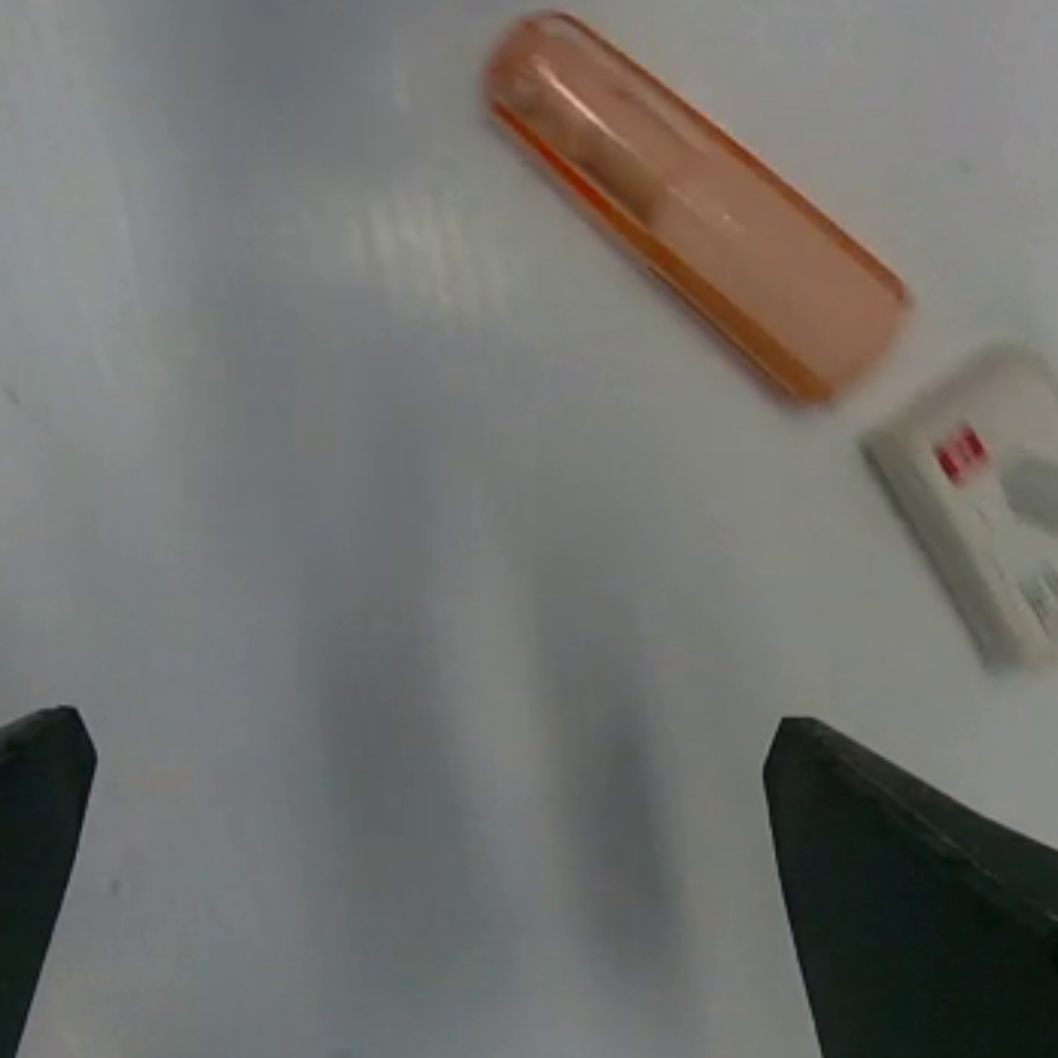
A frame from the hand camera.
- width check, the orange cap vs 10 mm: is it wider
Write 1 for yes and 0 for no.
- 1
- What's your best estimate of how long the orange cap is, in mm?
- approx. 85 mm
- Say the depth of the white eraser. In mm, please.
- approx. 215 mm
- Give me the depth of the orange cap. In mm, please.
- approx. 201 mm
